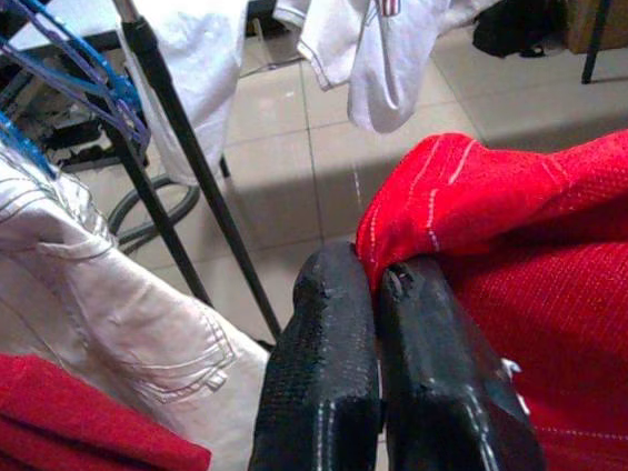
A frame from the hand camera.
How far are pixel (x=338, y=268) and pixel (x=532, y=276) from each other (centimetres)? 4.0 centimetres or so.
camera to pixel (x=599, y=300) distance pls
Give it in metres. Somewhere near 0.081 metres.
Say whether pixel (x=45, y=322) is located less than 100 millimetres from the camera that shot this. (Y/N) N.
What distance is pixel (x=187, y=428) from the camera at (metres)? I'd estimate 0.379 metres.
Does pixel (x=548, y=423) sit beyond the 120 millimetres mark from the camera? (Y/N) N.
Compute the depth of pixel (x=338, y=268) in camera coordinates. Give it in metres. 0.077 metres or so.
